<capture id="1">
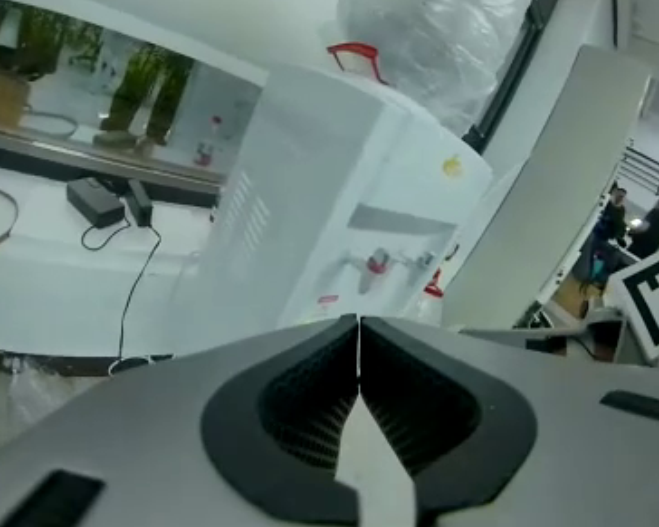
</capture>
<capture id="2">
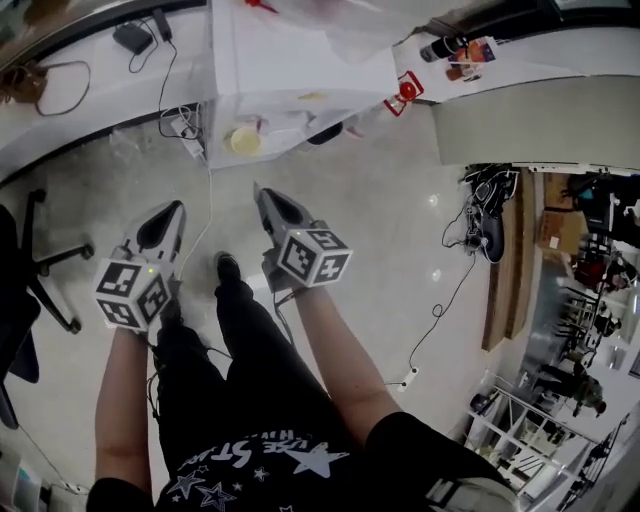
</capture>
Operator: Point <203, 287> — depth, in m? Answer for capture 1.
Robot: ~0.527 m.
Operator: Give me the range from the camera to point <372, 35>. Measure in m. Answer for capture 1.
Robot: ~0.260 m.
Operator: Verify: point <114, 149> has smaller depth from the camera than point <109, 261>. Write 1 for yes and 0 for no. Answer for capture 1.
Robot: 0
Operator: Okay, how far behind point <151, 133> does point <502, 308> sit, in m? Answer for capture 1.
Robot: ~0.608 m.
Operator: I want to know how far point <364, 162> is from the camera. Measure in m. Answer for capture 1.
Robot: ~0.220 m.
